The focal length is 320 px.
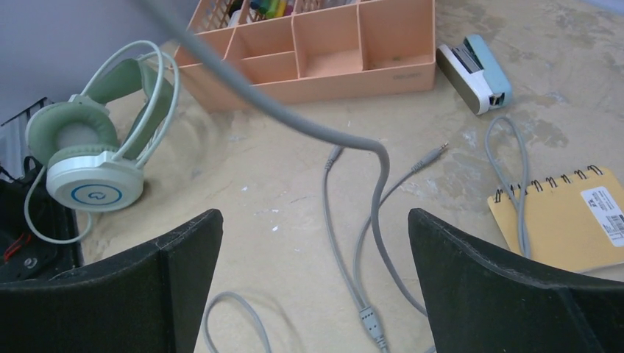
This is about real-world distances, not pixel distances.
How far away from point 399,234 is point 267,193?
0.160m

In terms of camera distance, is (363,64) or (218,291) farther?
(363,64)

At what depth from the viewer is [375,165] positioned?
0.363 meters

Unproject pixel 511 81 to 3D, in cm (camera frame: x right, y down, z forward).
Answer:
(22.5, -11.6, 36.7)

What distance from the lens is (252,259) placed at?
0.346 m

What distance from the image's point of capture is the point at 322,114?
420 mm

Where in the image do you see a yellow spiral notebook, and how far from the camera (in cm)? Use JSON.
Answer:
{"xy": [566, 217], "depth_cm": 27.4}

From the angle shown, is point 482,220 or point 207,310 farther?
point 207,310

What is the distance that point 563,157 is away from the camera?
1.016 ft

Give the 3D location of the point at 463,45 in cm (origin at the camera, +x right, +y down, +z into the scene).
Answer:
(17.7, -16.6, 38.6)

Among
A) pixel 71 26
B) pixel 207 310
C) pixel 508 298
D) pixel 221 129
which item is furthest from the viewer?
pixel 71 26

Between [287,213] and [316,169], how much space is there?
0.063 m

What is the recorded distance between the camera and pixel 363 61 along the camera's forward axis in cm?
39.2

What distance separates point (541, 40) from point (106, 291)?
48.9 centimetres

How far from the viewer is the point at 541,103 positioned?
34.4cm

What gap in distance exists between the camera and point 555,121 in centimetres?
33.0

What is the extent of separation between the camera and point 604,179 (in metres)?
0.277

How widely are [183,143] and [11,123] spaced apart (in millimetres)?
430
